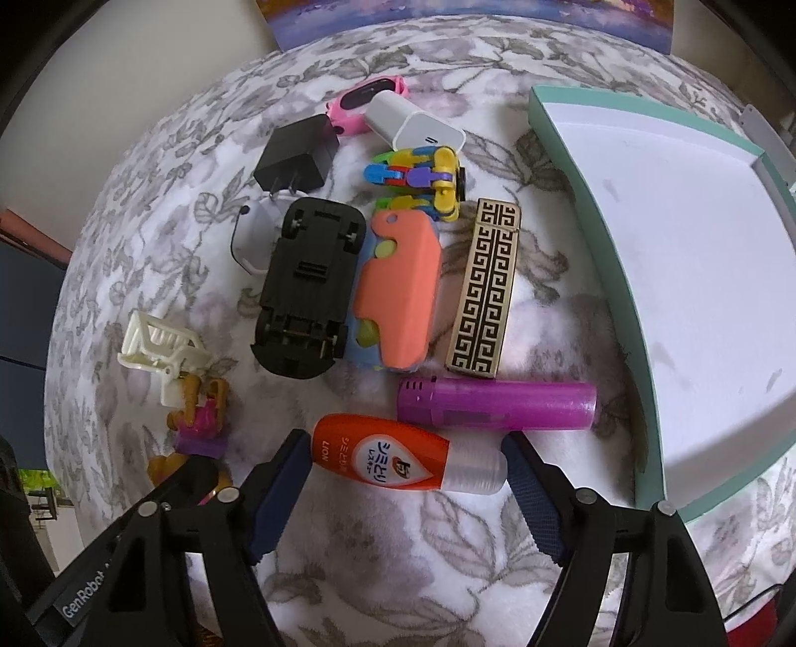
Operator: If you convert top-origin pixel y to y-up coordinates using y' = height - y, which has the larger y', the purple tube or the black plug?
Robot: the black plug
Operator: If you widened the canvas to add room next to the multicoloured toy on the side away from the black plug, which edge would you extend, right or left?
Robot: right
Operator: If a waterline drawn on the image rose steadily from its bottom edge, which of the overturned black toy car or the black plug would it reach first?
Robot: the overturned black toy car
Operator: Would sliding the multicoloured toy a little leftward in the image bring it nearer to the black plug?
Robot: yes
